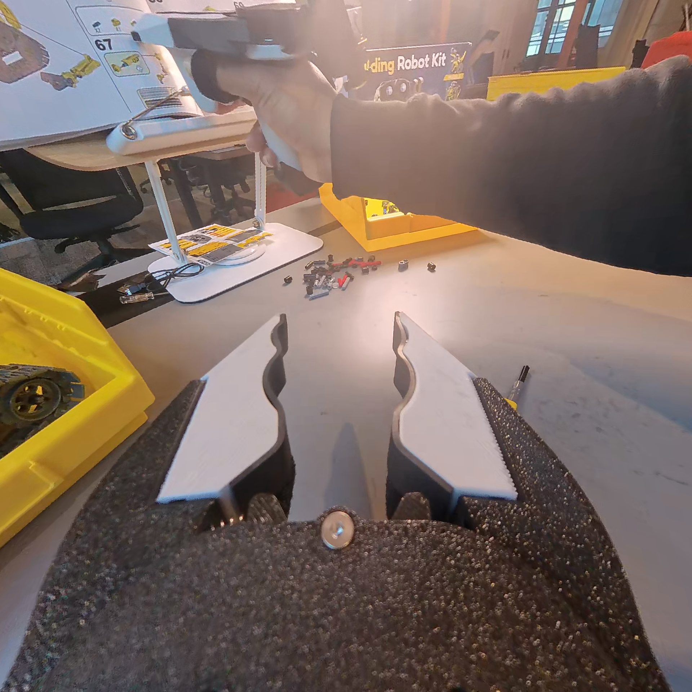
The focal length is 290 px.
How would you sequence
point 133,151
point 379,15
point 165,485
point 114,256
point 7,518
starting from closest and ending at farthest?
point 165,485, point 7,518, point 133,151, point 379,15, point 114,256

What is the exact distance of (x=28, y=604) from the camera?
0.147 metres

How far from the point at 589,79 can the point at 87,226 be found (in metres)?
2.071

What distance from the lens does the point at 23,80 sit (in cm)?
21.3

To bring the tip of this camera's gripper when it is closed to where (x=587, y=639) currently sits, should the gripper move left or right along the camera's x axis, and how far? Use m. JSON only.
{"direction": "right", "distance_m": 0.034}

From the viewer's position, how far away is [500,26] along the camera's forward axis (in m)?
2.564

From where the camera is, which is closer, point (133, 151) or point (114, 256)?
point (133, 151)

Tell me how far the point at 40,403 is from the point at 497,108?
1.287ft

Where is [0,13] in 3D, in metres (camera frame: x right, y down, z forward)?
(-0.242, -0.233, 0.204)

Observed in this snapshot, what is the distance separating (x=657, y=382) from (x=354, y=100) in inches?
12.37

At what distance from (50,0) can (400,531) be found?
0.407m

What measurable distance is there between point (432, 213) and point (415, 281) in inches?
4.37

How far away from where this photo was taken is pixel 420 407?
8.3cm

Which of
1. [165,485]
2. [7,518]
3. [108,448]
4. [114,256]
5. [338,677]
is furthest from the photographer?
[114,256]

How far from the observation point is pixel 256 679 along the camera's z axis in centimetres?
3.7

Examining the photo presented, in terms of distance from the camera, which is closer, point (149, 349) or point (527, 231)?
point (527, 231)

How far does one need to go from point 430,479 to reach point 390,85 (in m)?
0.712

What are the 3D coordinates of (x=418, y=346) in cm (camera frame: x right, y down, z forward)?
(2.7, 0.0, 10.9)

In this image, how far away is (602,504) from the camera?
0.535 ft

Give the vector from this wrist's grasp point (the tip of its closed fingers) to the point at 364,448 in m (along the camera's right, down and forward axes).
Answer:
(0.013, 0.084, 0.045)

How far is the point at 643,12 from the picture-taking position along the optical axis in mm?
3921

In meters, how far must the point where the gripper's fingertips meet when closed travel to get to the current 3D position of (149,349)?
0.242

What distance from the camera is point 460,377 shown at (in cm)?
9.4

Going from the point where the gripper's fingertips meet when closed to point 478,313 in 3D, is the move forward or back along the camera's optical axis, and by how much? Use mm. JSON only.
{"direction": "forward", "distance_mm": 147}

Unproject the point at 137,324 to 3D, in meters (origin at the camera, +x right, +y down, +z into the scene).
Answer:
(-0.233, -0.024, 0.325)

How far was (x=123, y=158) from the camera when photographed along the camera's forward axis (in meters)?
0.267

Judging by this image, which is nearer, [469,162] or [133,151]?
[469,162]
